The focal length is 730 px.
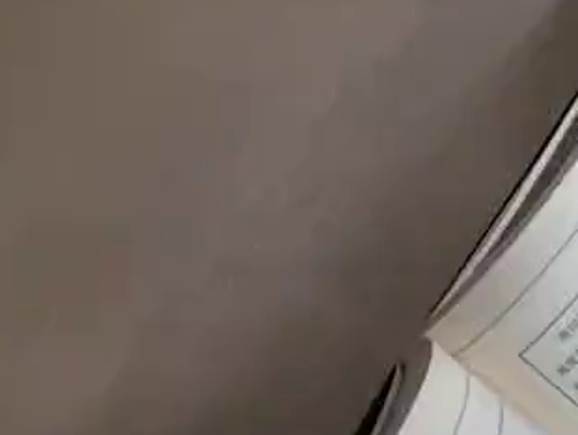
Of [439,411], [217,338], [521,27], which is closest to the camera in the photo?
[439,411]

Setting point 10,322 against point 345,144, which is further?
point 345,144

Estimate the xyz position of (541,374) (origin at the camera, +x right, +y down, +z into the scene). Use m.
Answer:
(0.070, 0.043, 0.190)

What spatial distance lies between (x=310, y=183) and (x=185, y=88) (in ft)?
0.139

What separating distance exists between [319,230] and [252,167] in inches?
1.00

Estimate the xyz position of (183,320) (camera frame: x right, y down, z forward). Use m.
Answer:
(-0.026, 0.026, 0.186)

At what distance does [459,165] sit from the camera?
0.225 m

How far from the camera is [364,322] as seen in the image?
19.9 cm

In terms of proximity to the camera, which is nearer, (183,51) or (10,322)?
(10,322)

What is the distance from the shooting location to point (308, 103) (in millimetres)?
218

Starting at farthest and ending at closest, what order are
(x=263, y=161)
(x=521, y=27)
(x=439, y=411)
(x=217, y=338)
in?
(x=521, y=27) → (x=263, y=161) → (x=217, y=338) → (x=439, y=411)

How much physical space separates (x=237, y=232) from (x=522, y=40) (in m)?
0.125

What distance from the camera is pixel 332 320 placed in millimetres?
197

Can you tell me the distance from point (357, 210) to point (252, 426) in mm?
69

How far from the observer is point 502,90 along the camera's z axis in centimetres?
23.9

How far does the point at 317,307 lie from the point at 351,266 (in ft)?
0.053

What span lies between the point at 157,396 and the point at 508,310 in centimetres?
9.5

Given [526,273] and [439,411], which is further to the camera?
[526,273]

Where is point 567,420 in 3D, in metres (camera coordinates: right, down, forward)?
(0.077, 0.056, 0.189)

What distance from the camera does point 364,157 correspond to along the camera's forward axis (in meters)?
0.217

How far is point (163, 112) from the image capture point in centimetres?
20.4

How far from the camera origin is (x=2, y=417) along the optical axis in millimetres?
168

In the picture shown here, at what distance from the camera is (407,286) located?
0.677 feet
